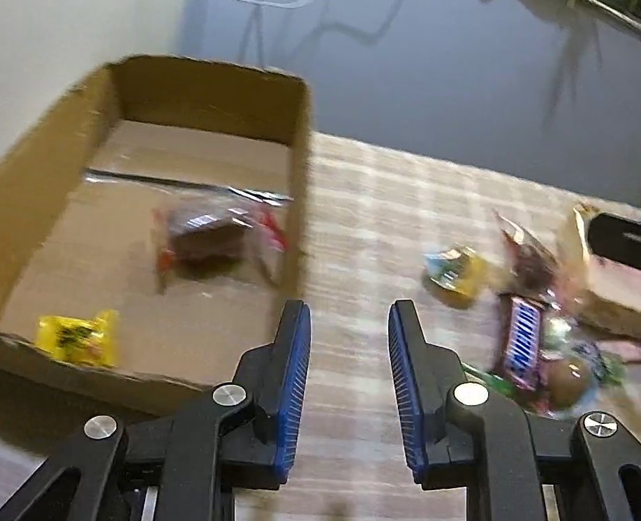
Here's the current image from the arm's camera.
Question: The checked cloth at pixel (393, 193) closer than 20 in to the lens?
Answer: Yes

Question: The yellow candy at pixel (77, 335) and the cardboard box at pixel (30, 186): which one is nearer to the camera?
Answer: The yellow candy is nearer the lens.

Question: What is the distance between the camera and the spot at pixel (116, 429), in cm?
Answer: 7.0 cm or so.

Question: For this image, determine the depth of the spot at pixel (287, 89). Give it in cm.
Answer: About 31.7 cm from the camera.

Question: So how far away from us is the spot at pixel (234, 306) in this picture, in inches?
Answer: It's about 9.1 in away.

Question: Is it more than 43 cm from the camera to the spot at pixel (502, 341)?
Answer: No

